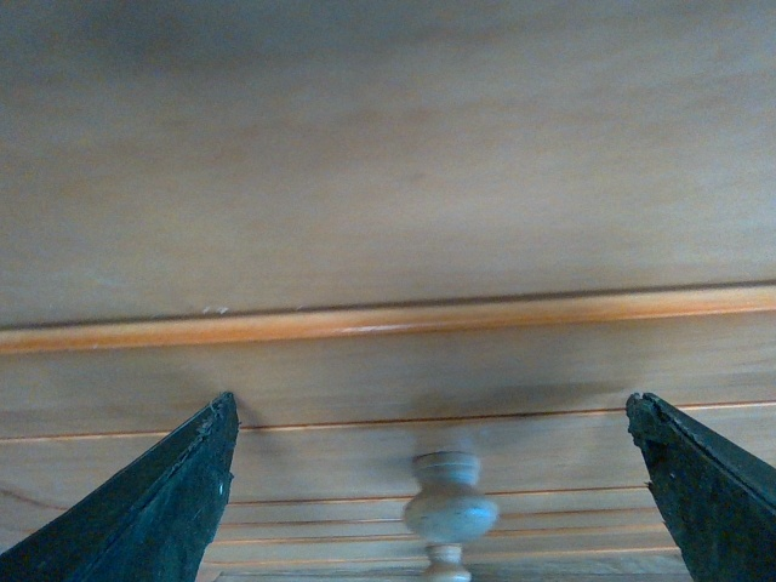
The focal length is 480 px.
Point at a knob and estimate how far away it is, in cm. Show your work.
Location: (449, 509)
Opposite edges: (403, 515), (497, 515)
Size in pixels = 497 - 403 = 94 px
Physical size ≈ 2.7 cm
Distance = focal length · physical size / size in pixels = 480 · 2.7 / 94 = 13.8 cm
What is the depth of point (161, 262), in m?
0.071
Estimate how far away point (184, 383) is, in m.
0.093
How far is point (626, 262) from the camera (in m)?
0.071
